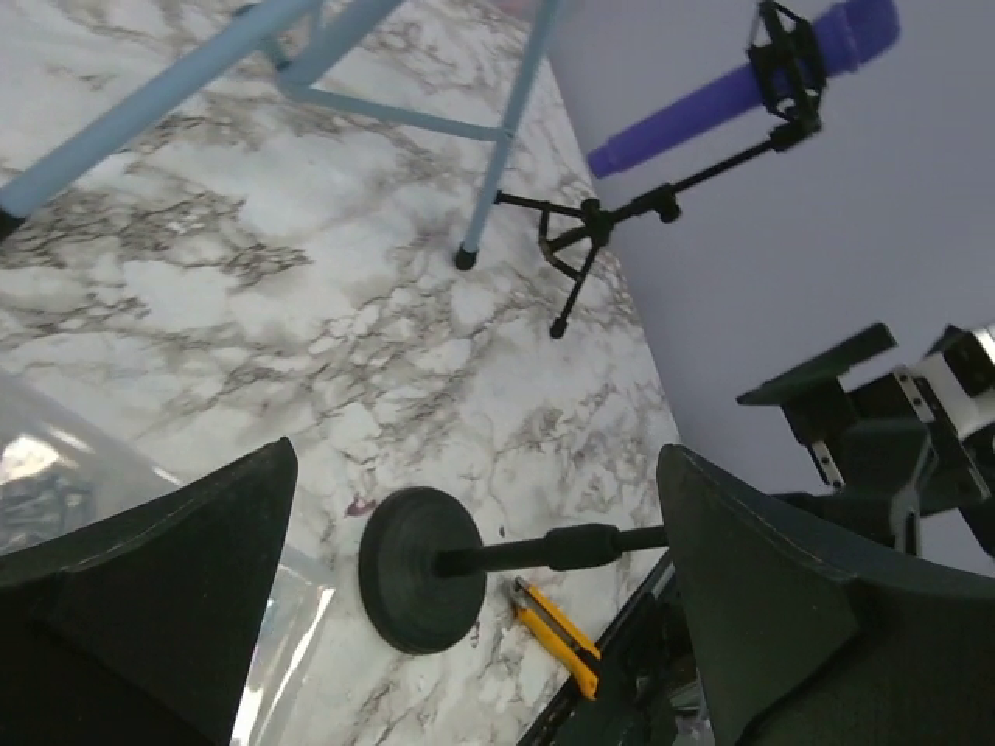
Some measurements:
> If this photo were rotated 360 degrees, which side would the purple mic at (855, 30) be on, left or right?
right
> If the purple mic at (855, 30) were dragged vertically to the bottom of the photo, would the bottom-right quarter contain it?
yes
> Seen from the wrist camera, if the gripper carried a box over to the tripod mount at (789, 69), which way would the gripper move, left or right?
right
